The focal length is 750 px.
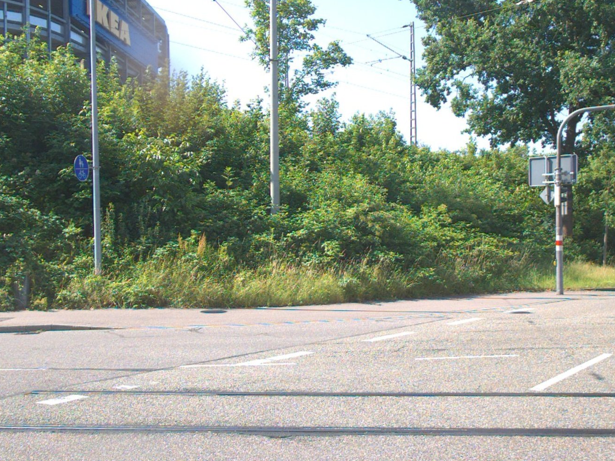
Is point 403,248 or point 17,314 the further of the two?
point 403,248

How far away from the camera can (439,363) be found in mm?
9491

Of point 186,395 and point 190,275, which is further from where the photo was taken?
point 190,275

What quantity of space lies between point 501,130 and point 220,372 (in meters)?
36.1

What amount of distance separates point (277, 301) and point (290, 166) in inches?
360

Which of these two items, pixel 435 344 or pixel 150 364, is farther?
pixel 435 344

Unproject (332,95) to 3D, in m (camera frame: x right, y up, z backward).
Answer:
(1.19, 6.05, -35.58)

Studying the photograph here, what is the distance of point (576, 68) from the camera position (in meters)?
34.3

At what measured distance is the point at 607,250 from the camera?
117 ft

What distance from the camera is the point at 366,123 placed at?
3631 centimetres

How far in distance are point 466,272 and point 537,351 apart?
14190mm

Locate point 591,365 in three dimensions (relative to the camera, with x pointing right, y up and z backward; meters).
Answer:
(3.45, -1.56, -9.12)

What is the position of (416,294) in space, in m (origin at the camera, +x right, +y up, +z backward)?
(3.08, -1.72, -21.25)

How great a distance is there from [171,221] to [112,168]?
273 cm

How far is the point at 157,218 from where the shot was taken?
20.5 metres

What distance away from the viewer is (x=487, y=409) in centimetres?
673

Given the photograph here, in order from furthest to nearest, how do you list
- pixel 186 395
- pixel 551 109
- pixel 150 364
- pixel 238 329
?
pixel 551 109 > pixel 238 329 > pixel 150 364 > pixel 186 395

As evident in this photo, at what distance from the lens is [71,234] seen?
19.3 meters

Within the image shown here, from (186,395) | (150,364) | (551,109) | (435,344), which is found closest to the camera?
(186,395)

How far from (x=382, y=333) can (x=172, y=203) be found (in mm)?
9166

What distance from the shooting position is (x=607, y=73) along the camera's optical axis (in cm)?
3490

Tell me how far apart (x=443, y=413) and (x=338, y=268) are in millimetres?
14172

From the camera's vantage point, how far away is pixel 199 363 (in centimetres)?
993
